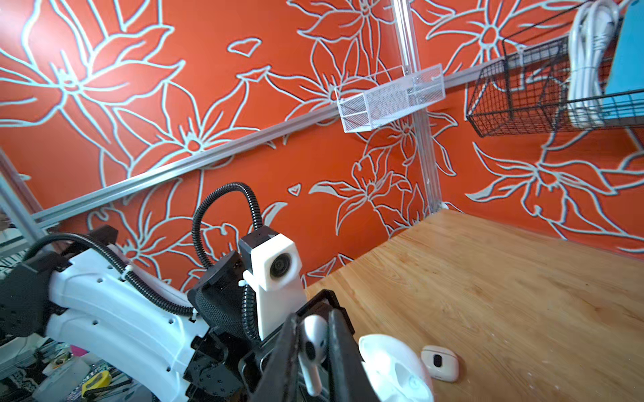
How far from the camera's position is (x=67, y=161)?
48.2 centimetres

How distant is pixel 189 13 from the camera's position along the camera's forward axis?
1.697 feet

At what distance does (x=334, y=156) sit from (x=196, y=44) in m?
0.435

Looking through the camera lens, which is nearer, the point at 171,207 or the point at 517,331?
the point at 517,331

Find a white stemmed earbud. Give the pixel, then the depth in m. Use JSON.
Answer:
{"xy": [312, 351], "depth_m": 0.085}

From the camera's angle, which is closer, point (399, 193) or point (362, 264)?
point (362, 264)

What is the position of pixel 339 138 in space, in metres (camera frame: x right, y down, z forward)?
(0.079, -0.162, 0.694)

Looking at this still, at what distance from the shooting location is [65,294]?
0.237 m

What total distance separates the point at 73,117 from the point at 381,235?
86.7cm

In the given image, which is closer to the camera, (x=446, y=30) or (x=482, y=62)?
(x=482, y=62)

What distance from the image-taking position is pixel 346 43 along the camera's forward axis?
0.658m

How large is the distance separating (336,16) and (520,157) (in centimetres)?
59.6

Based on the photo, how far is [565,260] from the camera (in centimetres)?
46.7

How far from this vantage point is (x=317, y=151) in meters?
0.675

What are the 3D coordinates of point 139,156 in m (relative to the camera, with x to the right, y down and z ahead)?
(-0.405, -0.082, 0.524)

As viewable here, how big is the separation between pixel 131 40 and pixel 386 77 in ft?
2.200

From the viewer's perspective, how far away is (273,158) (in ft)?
2.072

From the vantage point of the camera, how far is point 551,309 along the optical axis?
0.392 metres
